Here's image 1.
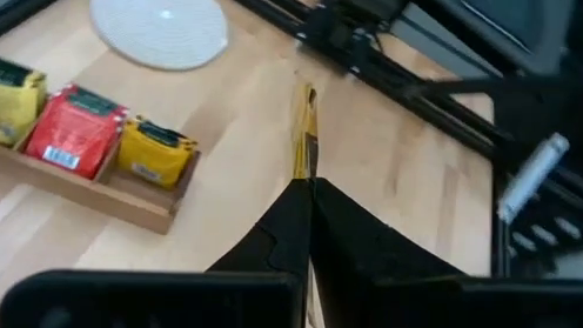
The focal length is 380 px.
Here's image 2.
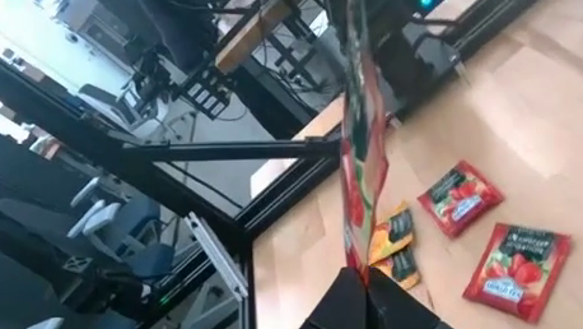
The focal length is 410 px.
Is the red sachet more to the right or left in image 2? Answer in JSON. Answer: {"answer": "right"}
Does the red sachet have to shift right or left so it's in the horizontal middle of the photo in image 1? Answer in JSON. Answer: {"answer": "right"}
